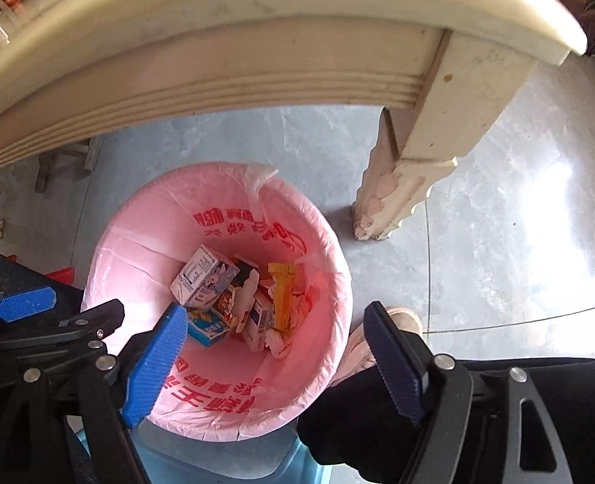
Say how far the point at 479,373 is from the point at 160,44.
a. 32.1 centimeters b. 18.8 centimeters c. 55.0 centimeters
b
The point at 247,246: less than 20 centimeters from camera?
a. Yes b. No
b
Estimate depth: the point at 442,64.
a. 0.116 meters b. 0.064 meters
a
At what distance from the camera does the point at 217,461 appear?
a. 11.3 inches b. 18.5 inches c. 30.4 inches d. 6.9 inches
a
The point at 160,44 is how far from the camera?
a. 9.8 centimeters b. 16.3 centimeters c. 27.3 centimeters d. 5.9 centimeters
a
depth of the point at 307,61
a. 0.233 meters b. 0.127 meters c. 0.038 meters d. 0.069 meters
b
